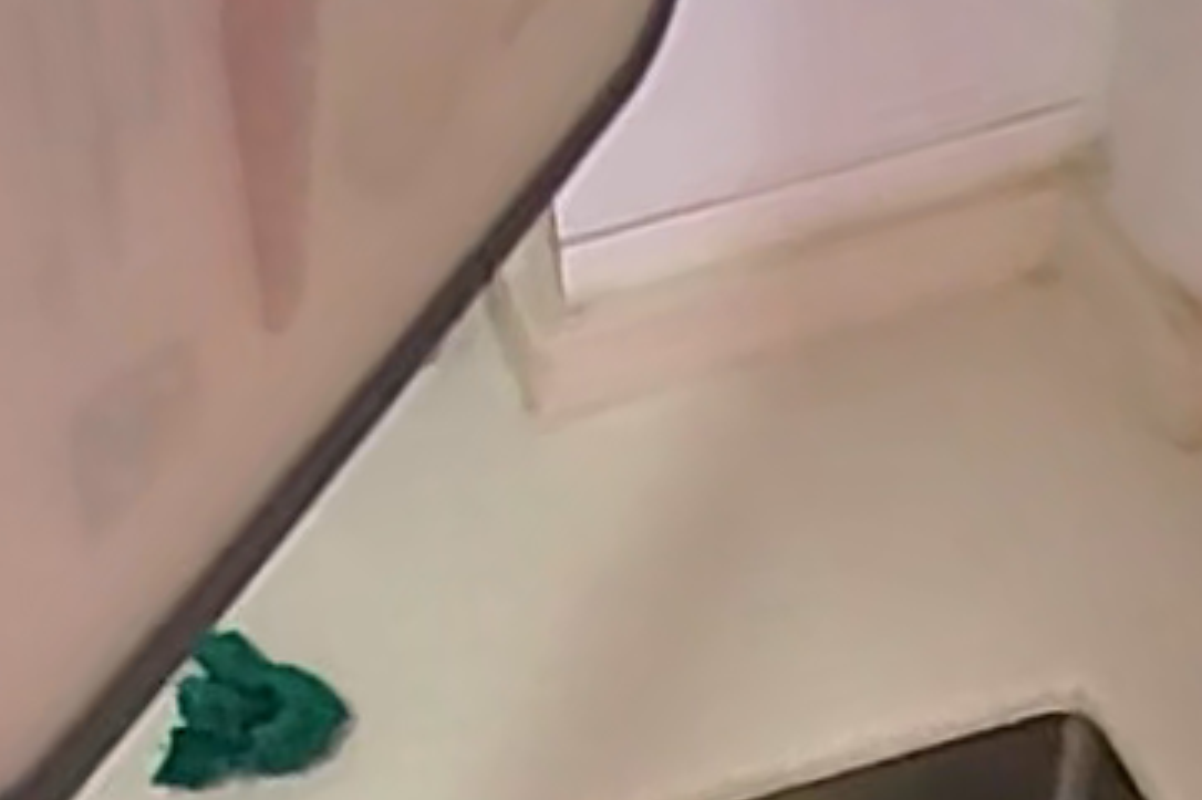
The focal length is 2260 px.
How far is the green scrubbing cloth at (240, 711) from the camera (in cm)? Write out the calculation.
Edge pixels: (170, 718), (352, 717)
Actual size ≈ 6.0 cm
Size in pixels = √((352 - 170)² + (718 - 717)²) = 182 px
Depth = focal length · actual size / size in pixels = 2260 · 6.0 / 182 = 74.5 cm
